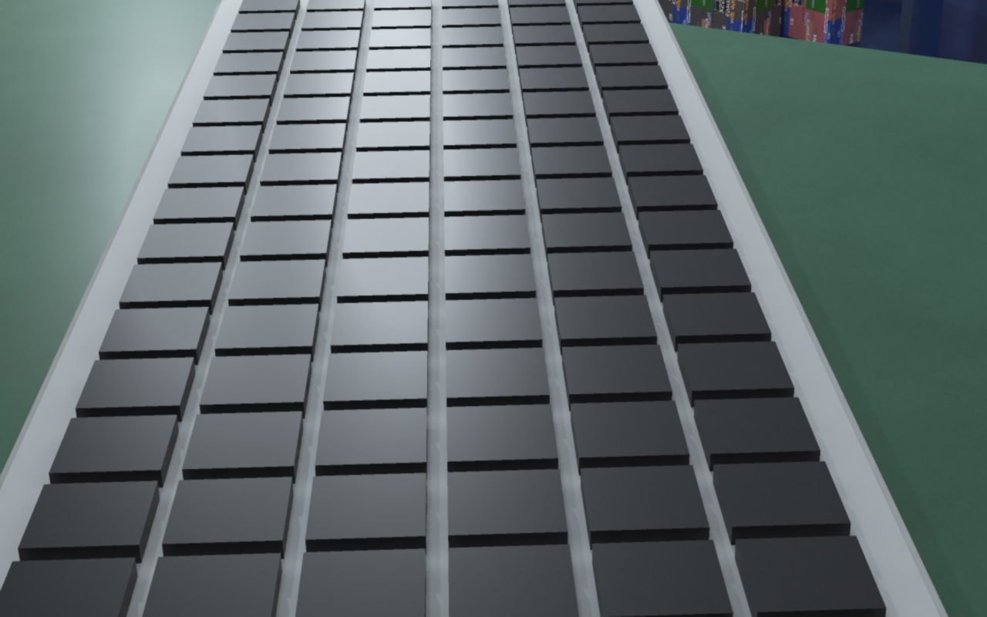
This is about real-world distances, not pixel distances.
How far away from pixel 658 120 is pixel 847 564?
0.571ft

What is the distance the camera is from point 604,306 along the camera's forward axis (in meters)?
0.279

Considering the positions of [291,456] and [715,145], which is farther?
[715,145]

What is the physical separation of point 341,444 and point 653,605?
2.30 inches

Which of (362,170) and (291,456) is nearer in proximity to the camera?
(291,456)

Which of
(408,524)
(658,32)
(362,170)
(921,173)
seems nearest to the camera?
(408,524)

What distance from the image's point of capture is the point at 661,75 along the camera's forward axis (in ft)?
1.298

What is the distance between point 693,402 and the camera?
0.252 metres

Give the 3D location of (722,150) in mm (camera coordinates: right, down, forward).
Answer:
(50, -35, 356)

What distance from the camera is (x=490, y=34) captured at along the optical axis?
0.430m

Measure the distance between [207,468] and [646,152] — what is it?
148 millimetres

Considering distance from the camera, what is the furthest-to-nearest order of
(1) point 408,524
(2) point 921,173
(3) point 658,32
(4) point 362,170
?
1. (3) point 658,32
2. (2) point 921,173
3. (4) point 362,170
4. (1) point 408,524

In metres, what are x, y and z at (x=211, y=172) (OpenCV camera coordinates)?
(-0.059, -0.029, 0.340)

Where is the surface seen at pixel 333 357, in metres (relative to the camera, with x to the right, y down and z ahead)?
(-0.026, 0.008, 0.263)

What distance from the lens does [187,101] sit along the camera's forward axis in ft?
1.287

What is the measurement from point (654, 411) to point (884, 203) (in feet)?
0.458

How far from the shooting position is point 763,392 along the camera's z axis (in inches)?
9.91

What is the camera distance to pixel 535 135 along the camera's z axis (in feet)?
1.174

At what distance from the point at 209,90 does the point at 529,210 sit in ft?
0.341

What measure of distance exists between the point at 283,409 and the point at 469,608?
6.1 cm

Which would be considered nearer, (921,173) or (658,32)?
(921,173)

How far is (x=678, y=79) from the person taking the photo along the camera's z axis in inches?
15.84

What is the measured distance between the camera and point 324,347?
0.895 ft
